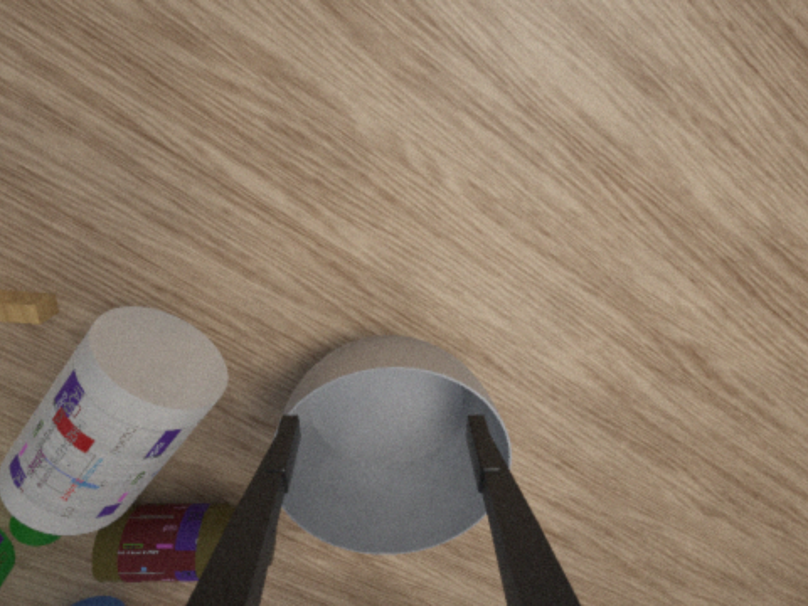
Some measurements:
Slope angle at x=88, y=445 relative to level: 4 degrees
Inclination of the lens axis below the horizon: 66 degrees
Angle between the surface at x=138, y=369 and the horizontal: 90 degrees
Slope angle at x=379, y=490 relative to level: 70 degrees
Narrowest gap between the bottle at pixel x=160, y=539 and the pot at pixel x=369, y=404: 0.052 m
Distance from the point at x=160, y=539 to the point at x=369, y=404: 0.151 m
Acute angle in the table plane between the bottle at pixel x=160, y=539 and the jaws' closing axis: 2 degrees
